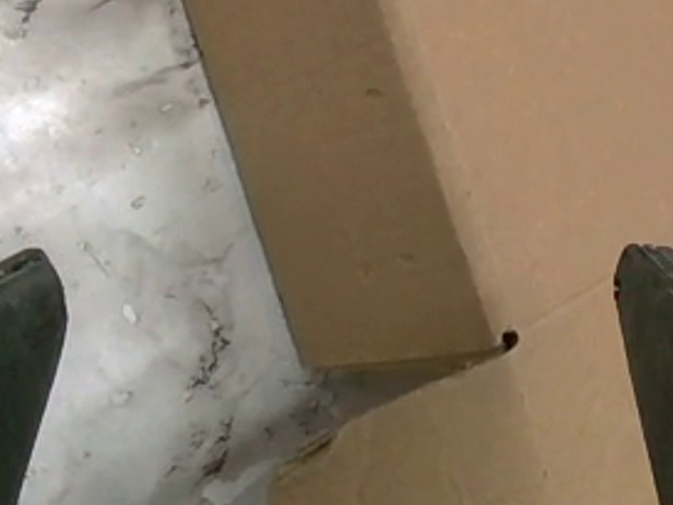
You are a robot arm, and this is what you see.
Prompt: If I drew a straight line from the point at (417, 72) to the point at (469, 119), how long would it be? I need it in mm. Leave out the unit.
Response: 15

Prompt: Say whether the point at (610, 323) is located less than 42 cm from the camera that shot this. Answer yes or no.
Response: yes

